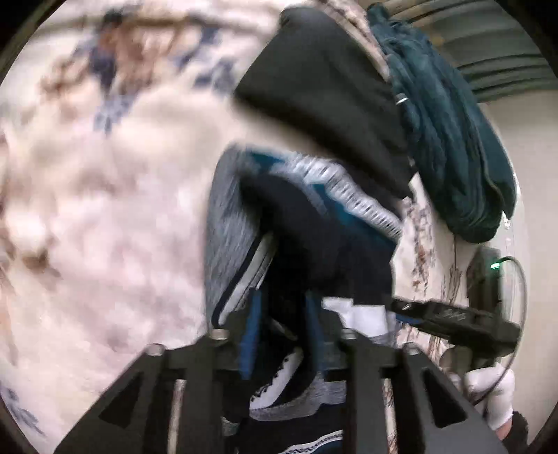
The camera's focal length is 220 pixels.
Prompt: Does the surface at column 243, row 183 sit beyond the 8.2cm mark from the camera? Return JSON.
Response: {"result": true}

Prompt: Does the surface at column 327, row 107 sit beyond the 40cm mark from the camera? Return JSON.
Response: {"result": false}

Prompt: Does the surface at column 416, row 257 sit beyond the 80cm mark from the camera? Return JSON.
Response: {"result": false}

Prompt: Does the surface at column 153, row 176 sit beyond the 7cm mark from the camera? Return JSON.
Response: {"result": true}

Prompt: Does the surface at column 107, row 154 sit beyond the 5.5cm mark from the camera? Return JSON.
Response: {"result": true}

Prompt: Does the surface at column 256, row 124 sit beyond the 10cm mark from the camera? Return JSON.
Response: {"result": true}

